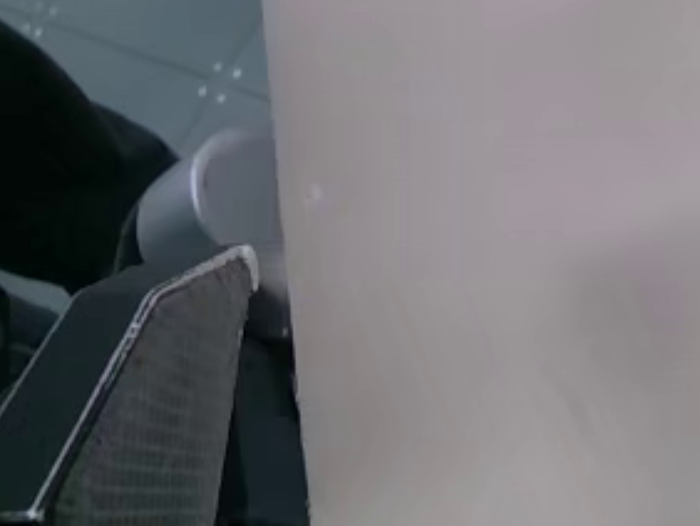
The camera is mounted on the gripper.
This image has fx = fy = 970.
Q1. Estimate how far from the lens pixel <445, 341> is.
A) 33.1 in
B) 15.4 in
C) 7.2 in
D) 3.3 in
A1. C

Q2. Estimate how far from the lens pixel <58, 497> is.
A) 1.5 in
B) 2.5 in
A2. B

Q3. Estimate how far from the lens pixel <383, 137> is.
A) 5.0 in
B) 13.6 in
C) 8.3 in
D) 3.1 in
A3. C

